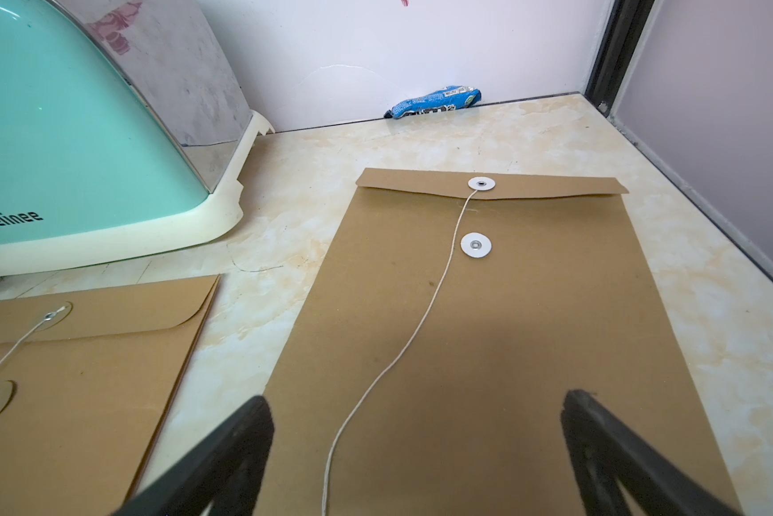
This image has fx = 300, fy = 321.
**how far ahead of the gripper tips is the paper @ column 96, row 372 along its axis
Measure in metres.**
0.079m

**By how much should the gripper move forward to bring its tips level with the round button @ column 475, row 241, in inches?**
6.3in

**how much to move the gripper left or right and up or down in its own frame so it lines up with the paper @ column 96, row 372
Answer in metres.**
0.219m to the left / 0.079m down

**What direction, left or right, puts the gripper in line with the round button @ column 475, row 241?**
Right

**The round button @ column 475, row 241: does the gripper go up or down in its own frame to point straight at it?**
Down

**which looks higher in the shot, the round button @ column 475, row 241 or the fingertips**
The round button @ column 475, row 241

